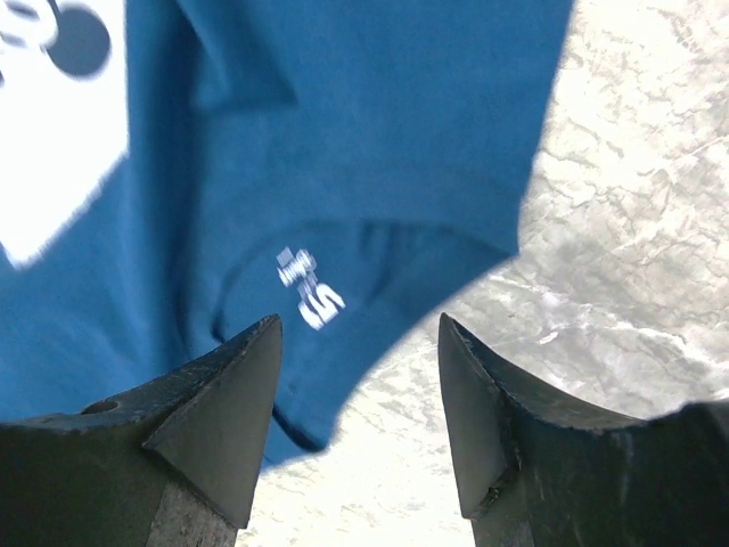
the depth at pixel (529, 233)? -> About 188 millimeters
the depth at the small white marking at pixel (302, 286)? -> About 208 millimeters
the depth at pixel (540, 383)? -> About 90 millimeters
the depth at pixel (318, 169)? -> About 186 millimeters
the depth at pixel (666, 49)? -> About 156 millimeters
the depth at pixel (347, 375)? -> About 225 millimeters
